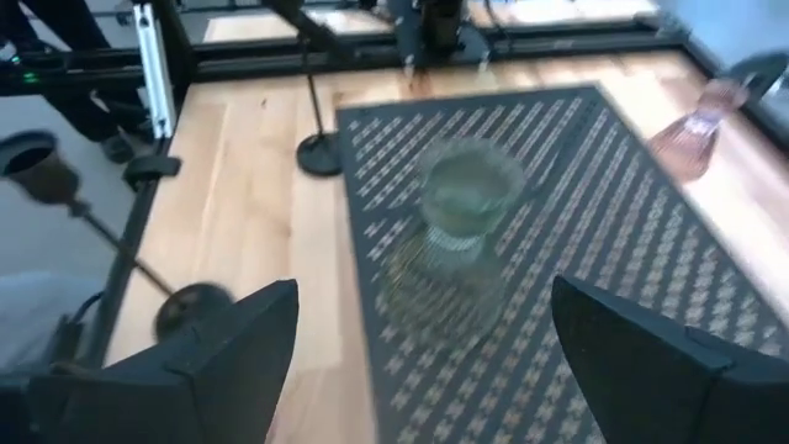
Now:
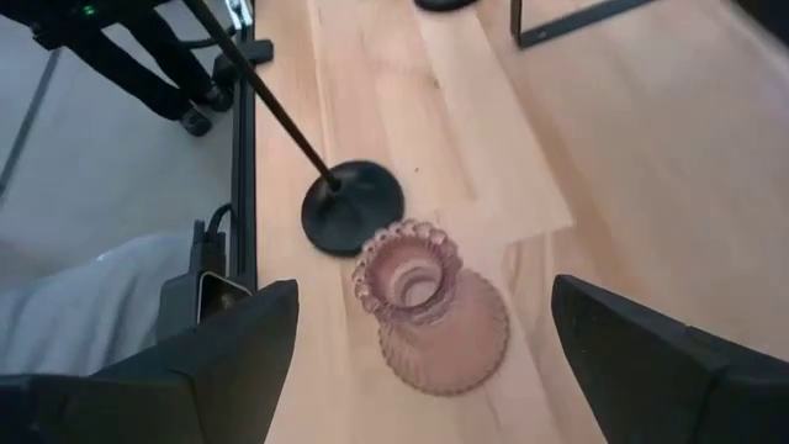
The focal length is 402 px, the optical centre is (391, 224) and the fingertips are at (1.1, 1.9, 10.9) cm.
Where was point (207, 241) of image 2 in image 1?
[66, 332]
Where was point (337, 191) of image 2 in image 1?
[183, 311]
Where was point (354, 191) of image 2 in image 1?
[195, 312]
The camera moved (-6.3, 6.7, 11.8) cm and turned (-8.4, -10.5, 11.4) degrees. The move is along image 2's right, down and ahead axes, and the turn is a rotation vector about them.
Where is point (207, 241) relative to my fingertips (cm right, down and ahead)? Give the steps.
Match in image 1: (66, 332)
Lens distortion: small
With the camera's turn undone = (66, 332) rotated by (8.4, 10.5, -11.4) degrees = (199, 309)
Shift in y = 309 - 241 = 68 px
Pixels from centre = 309 - 224 = 85 px
Depth = (focal length * move down - pixels from centre * move ahead) / shift = (402 * 6.7 - 85 * 11.8) / 68 = (2693.4 - 1003) / 68 = 1690.4 / 68 = 24.9 cm
Right of the camera = (x - centre x) * depth / focal length = (207 - 391) * 24.9 / 402 = -11.4 cm
Down from the camera = (y - centre y) * depth / focal length = (241 - 224) * 24.9 / 402 = 1.1 cm
Offset = (right, down, depth) - fingertips = (-11.4, 1.1, 24.9) - (1.1, 1.9, 10.9) = (-12.5, -0.8, 14.0) cm
Between the fingers? no
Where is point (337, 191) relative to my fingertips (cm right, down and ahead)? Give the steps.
Match in image 1: (183, 311)
Lens distortion: small
With the camera's turn undone = (183, 311) rotated by (8.4, 10.5, -11.4) degrees = (286, 276)
Shift in y = 276 - 191 = 85 px
Pixels from centre = 276 - 224 = 52 px
Depth = (focal length * move down - pixels from centre * move ahead) / shift = (402 * 6.7 - 52 * 11.8) / 85 = (2693.4 - 613.6) / 85 = 2079.8 / 85 = 24.5 cm
Right of the camera = (x - centre x) * depth / focal length = (337 - 391) * 24.5 / 402 = -3.3 cm
Down from the camera = (y - centre y) * depth / focal length = (191 - 224) * 24.5 / 402 = -2.0 cm
Offset = (right, down, depth) - fingertips = (-3.3, -2.0, 24.5) - (1.1, 1.9, 10.9) = (-4.4, -3.9, 13.6) cm
Between the fingers? no
